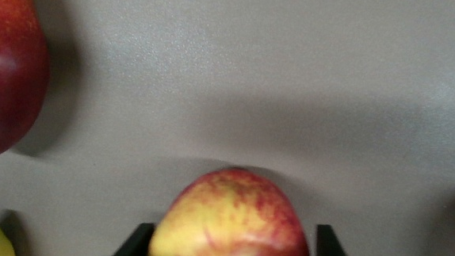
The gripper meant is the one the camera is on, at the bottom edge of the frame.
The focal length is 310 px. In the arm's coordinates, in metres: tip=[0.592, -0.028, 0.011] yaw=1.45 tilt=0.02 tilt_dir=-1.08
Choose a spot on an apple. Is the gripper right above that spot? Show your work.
Apple: at (230, 254)
Going straight down, the gripper lands at: (236, 245)
Error right in the picture ≈ 0.002 m
Error up in the picture ≈ 0.020 m (as if seen from straight overhead; perspective puts the point's pixel below the landing spot)
Picture right, in the arm's axes = (cos(yaw), sin(yaw)) = (cos(1.45), sin(1.45)) = (0.121, 0.993)
Picture up, in the arm's axes = (-sin(yaw), cos(yaw)) = (-0.993, 0.121)
Move = error right × picture right + error up × picture up = 0.002 × (0.121, 0.993) + 0.020 × (-0.993, 0.121) = (-0.020, 0.004) m
Target = tip + move = (0.592, -0.028) + (-0.020, 0.004) = (0.572, -0.024) m
Length of the move = √((-0.020)² + 0.004²) = 0.02040 m
Lined up (within 0.02 m)? 0.02040 ≥ 0.02, so no
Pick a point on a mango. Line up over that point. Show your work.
Mango: at (15, 55)
Going straight down, the gripper lands at: (236, 245)
Error right in the picture ≈ -0.092 m
Error up in the picture ≈ 0.099 m
Picture right, in the arm's axes = (cos(yaw), sin(yaw)) = (cos(1.45), sin(1.45)) = (0.121, 0.993)
Picture up, in the arm's axes = (-sin(yaw), cos(yaw)) = (-0.993, 0.121)
Move = error right × picture right + error up × picture up = -0.092 × (0.121, 0.993) + 0.099 × (-0.993, 0.121) = (-0.109, -0.079) m
Target = tip + move = (0.592, -0.028) + (-0.109, -0.079) = (0.483, -0.107) m
Length of the move = √((-0.109)² + (-0.079)²) = 0.135 m
Lined up already (within 0.02 m)? 0.135 ≥ 0.02, so no
